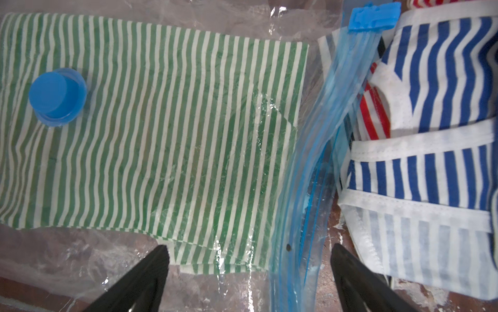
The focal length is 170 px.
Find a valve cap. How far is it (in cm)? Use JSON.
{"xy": [56, 97], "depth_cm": 15.4}
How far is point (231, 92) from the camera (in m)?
0.169
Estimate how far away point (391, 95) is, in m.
0.116
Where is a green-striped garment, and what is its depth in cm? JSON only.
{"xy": [162, 129], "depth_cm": 16.9}
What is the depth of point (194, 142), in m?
0.167
